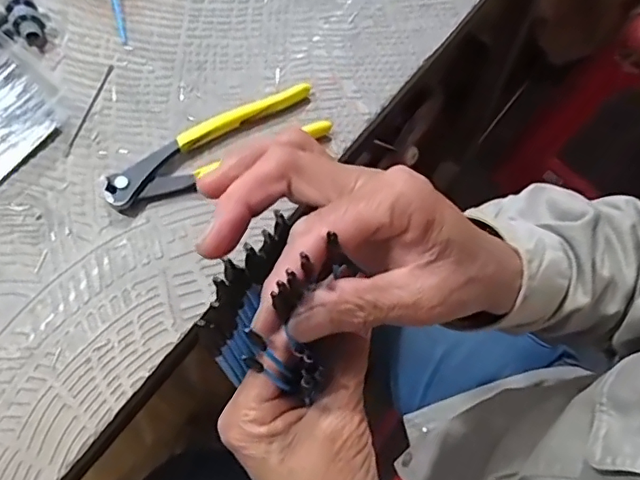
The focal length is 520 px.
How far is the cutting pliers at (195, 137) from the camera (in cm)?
38.6
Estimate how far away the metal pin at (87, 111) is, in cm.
40.5
